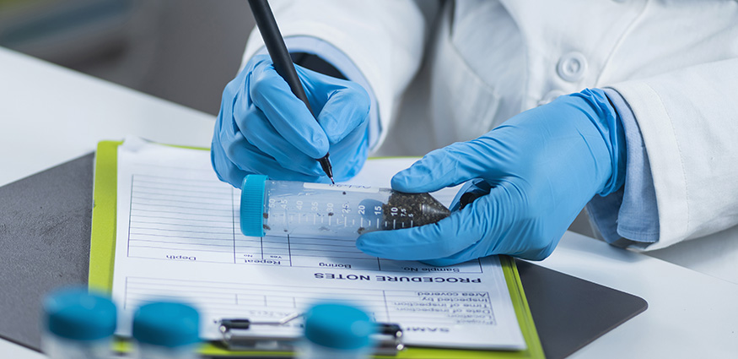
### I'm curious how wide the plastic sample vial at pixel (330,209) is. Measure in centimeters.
It measures about 2.9 cm.

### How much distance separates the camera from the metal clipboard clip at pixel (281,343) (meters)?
Somewhere near 0.490 m.

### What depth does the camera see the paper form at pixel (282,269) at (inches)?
The depth is 22.2 in.

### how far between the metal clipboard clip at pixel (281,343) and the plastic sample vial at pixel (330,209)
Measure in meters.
~0.108 m

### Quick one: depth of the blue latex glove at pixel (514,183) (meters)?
Somewhere near 0.578 m.

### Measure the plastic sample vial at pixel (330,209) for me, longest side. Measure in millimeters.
It comes to about 118 mm.

